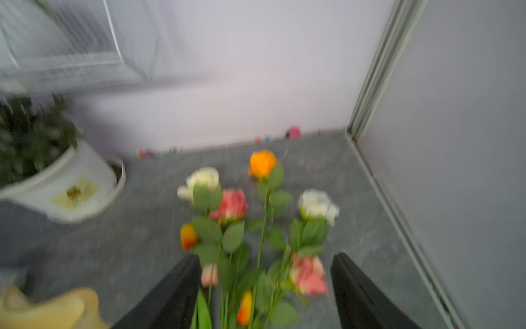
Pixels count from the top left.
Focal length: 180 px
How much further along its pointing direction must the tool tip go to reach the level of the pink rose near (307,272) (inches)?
Approx. 5.0 in

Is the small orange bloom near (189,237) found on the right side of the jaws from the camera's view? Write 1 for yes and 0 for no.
0

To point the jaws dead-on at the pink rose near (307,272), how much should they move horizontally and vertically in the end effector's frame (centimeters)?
6.8 cm right and 19.3 cm down

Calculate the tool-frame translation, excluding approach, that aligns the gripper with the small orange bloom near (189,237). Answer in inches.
5.8 in left and 7.7 in down

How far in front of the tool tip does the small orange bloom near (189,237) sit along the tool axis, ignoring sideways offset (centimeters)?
Approx. 19.4 cm

